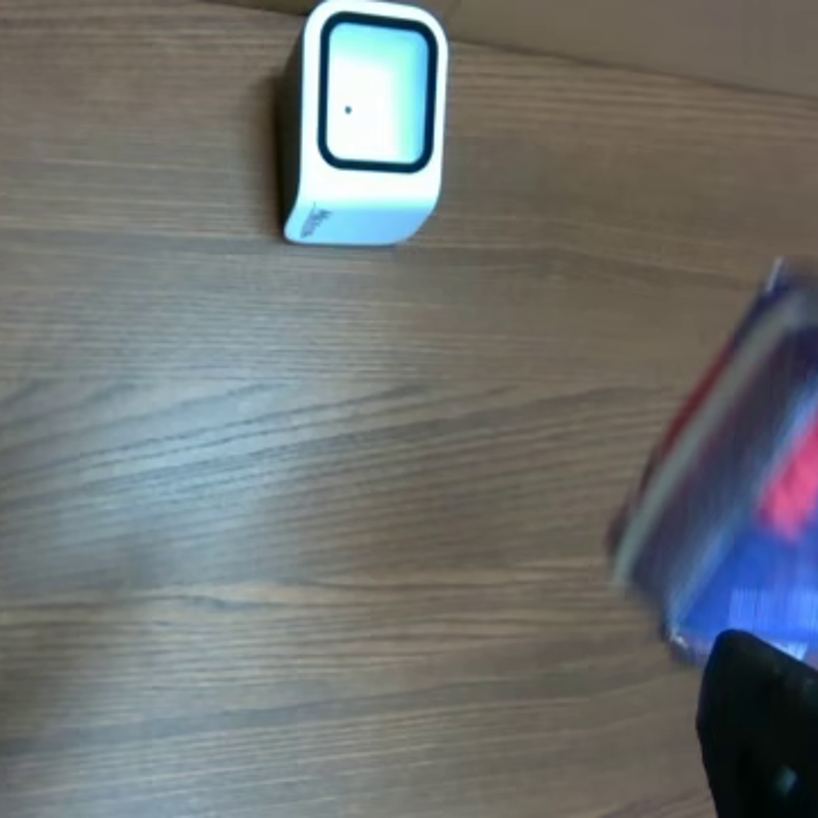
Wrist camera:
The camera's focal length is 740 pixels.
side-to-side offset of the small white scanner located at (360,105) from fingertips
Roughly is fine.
right 3 centimeters
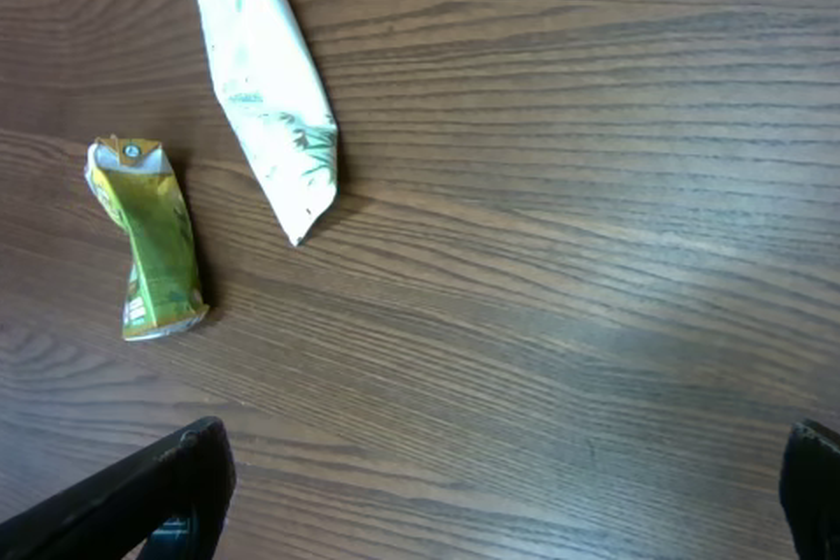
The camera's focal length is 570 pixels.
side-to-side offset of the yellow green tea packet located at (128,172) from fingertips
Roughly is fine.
left 25 centimeters
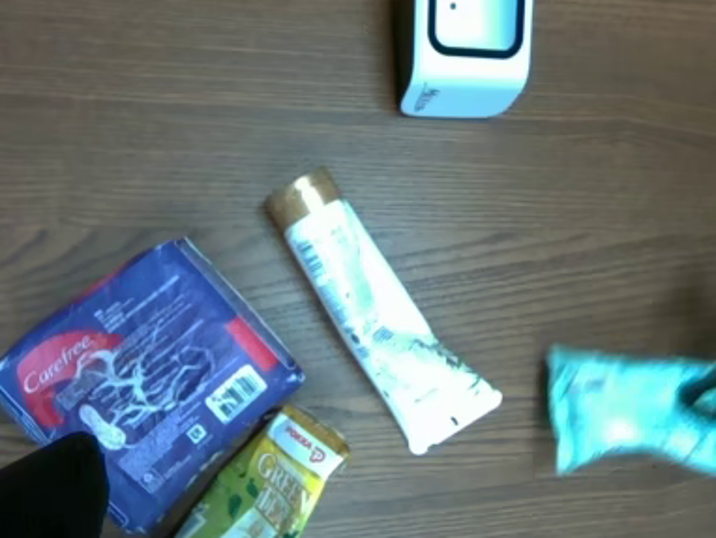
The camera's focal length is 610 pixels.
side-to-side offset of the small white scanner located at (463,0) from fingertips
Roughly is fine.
right 3 centimeters
